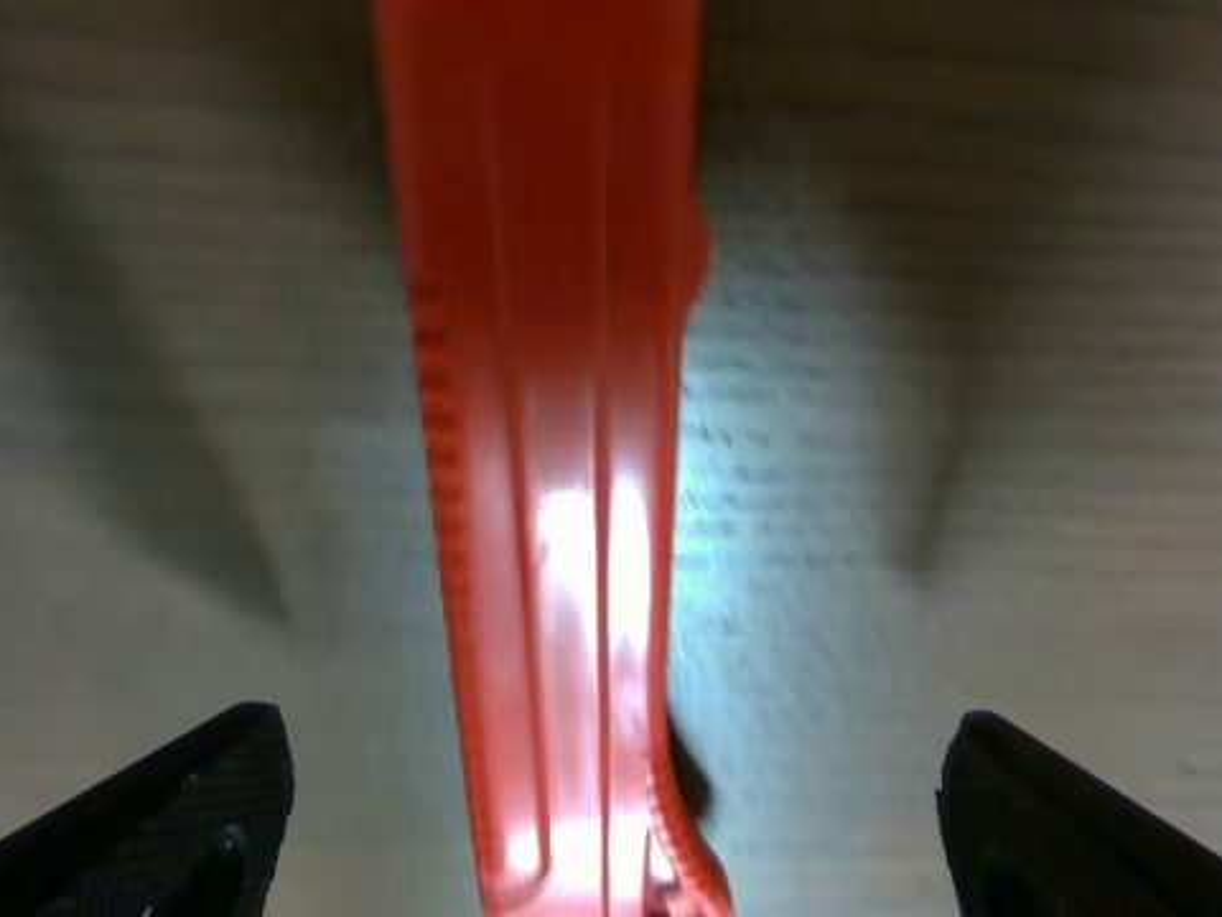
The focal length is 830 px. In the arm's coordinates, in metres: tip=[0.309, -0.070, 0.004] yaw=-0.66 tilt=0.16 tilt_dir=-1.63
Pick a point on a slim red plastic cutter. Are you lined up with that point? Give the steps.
Slim red plastic cutter: pixel (540, 87)
Spot straight below the gripper: (602, 733)
Error right in the image ≈ -0.004 m
Error up in the image ≈ 0.070 m
Image right, in the arm's axes = (cos(yaw), sin(yaw)) = (cos(-0.66), sin(-0.66)) = (0.790, -0.613)
Image up, in the arm's axes = (-sin(yaw), cos(yaw)) = (0.613, 0.790)
Move = error right × image right + error up × image up = -0.004 × (0.790, -0.613) + 0.070 × (0.613, 0.790) = (0.040, 0.058) m
New position = tip + move = (0.309, -0.070) + (0.040, 0.058) = (0.349, -0.012) m
Distance to move = √(0.040² + 0.058²) = 0.070 m
Lined up (within 0.02 m)? 0.070 ≥ 0.02, so no
